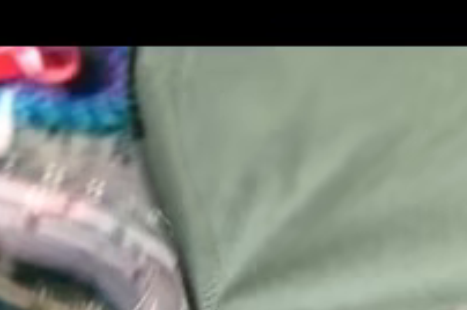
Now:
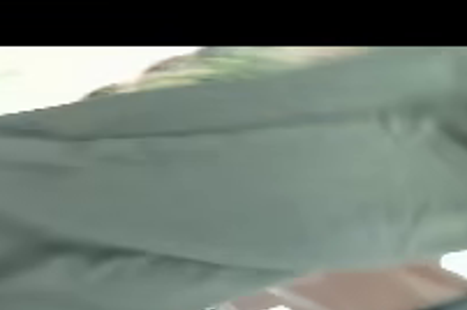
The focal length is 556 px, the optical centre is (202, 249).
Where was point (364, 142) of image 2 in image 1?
out of view
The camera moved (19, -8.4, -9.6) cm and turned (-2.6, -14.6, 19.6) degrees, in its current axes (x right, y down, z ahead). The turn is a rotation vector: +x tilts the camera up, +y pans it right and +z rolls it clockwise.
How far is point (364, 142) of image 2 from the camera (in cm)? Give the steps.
Same point in image 1: out of view, so can't triangulate
Depth ≈ 38.8 cm
